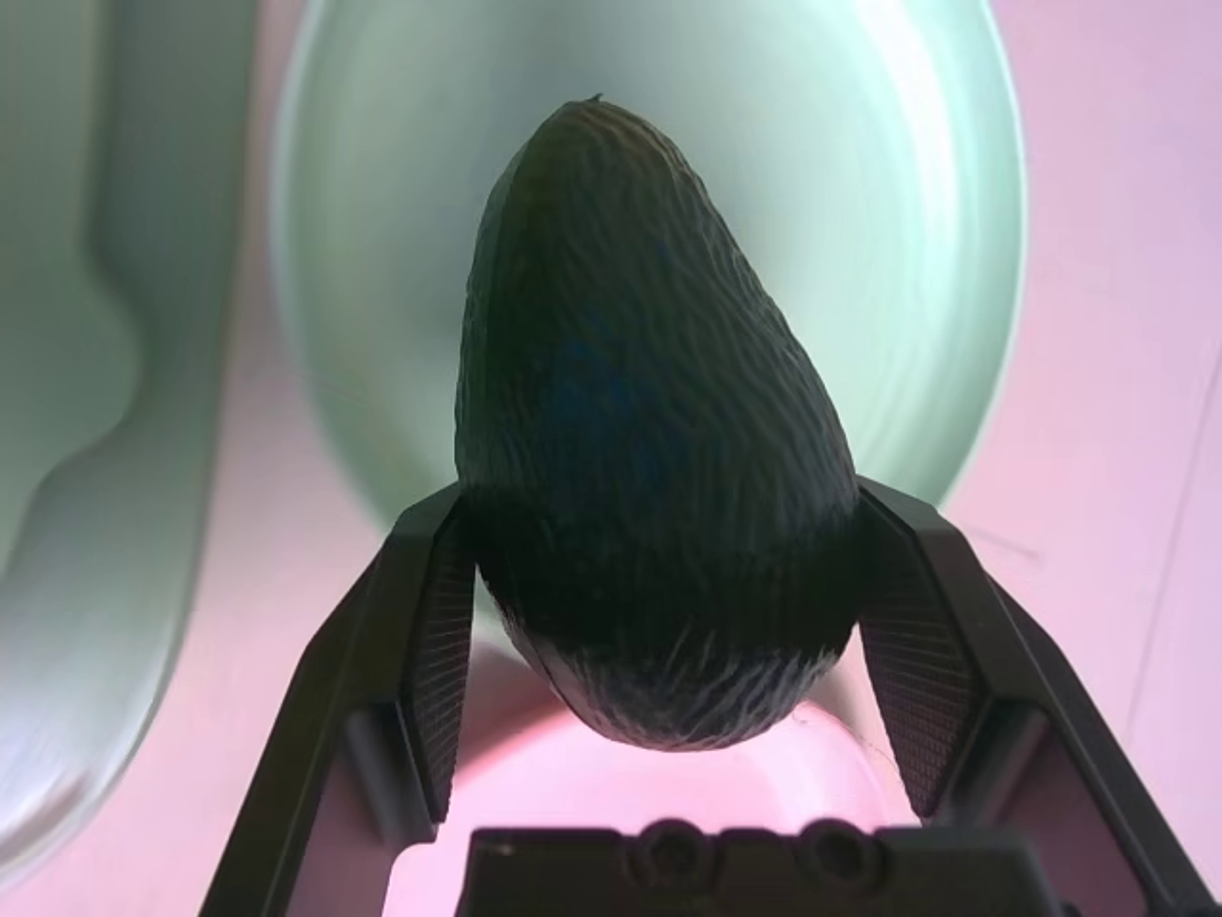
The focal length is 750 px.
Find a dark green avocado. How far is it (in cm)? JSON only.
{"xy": [650, 518], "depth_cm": 8.5}
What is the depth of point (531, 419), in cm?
8.9
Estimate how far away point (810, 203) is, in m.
0.190
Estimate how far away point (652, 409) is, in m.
0.085
